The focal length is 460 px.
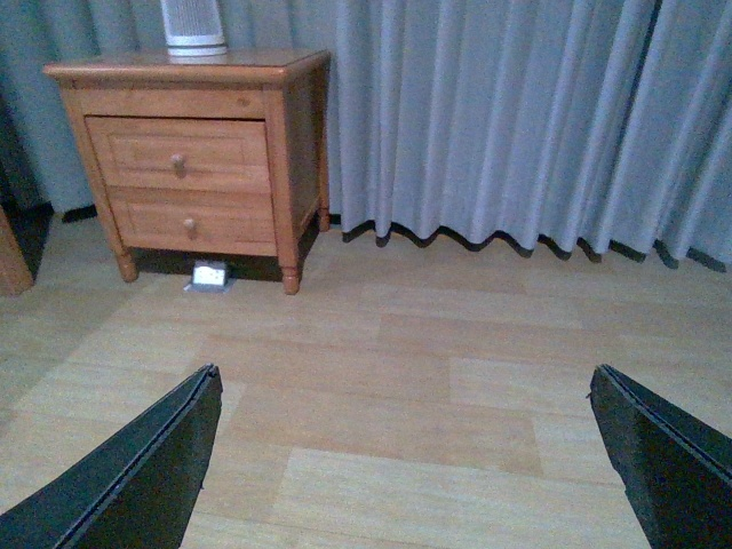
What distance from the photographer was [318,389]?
84.9 cm

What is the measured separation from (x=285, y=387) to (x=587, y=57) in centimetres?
96.5

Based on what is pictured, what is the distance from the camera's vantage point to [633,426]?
3.40 inches

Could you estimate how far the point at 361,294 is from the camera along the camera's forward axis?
112.4cm

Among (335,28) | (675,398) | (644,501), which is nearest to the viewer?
(644,501)

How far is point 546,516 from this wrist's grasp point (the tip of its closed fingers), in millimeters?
662

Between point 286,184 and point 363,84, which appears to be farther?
point 363,84

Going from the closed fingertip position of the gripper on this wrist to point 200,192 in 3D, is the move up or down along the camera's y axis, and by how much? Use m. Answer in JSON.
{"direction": "up", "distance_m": 0.204}

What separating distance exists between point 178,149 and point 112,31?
0.475 meters

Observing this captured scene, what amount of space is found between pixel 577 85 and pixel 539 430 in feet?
2.574

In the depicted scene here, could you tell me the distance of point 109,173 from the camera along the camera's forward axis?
37.32 inches

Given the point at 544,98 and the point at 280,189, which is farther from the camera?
the point at 544,98

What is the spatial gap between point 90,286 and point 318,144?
0.690 meters

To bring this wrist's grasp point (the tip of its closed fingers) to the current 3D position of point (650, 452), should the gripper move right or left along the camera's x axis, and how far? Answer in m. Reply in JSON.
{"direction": "right", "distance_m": 0.044}

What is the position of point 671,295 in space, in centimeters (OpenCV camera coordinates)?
(75.3, 3.9, 111.3)

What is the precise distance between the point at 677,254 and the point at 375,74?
0.913m

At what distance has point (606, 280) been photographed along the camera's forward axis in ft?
3.846

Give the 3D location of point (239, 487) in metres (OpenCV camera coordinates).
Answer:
(-0.188, 0.308, 0.671)

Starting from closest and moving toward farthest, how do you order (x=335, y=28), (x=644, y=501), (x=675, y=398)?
(x=644, y=501)
(x=675, y=398)
(x=335, y=28)

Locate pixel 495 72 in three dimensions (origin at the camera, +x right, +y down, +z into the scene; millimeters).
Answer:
(303, -485, 1058)

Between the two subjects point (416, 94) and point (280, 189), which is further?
point (416, 94)

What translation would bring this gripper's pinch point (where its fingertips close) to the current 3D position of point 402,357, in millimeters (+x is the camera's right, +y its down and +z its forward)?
(64, 134, 824)

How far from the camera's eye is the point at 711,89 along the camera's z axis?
974mm

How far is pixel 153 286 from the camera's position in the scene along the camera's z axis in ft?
3.808

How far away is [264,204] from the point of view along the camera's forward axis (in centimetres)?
93.8

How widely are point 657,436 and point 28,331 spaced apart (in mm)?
1220

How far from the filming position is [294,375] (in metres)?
0.878
